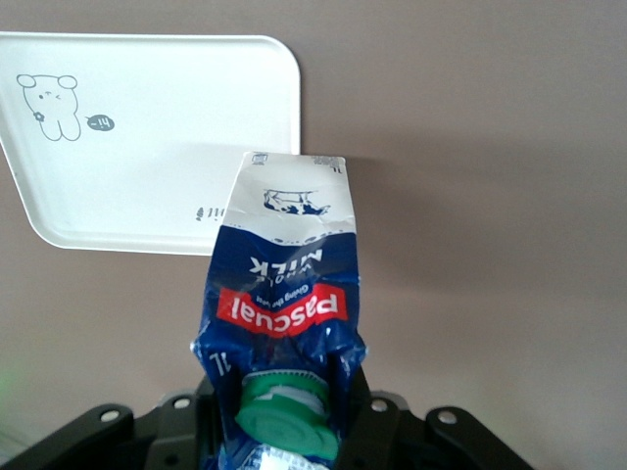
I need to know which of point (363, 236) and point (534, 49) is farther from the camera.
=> point (363, 236)
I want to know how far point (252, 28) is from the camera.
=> 33 centimetres
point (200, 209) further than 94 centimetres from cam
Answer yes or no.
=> no
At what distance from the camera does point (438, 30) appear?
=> 32 centimetres
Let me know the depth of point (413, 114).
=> 35 centimetres
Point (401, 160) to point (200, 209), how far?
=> 22 centimetres
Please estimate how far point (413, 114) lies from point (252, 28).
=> 16 centimetres
